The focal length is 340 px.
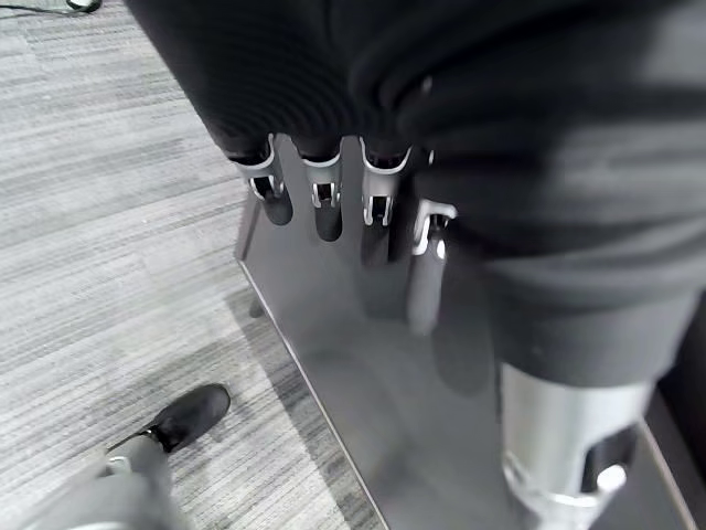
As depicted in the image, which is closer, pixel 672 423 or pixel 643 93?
pixel 643 93

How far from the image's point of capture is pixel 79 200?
571 millimetres

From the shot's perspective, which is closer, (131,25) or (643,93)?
(643,93)

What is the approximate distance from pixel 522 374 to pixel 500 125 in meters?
0.05

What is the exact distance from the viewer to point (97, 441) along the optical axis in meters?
0.50

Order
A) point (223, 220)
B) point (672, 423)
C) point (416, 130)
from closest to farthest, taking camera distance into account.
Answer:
1. point (416, 130)
2. point (672, 423)
3. point (223, 220)

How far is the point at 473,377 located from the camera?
204 millimetres

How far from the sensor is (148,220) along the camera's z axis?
0.60 metres

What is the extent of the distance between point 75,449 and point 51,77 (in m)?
0.61

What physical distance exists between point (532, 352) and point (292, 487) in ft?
2.06

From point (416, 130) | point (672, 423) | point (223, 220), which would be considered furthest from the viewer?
point (223, 220)

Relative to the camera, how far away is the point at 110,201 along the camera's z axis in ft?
1.92

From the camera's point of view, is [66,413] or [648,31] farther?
[66,413]

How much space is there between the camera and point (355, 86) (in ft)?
0.22

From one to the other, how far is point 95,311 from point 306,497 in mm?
452

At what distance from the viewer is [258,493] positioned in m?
0.56

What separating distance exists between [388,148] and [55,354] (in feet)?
2.03

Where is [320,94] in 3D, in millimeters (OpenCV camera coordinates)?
(-8, -40, 72)

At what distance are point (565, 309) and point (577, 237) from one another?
0.01 m

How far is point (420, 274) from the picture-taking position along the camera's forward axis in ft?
0.57

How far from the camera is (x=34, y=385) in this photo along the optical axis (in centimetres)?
48.9

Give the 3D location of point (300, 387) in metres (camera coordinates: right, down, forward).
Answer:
(-0.109, 0.184, 0.630)

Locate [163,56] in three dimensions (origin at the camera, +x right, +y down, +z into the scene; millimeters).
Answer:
(-41, -48, 73)
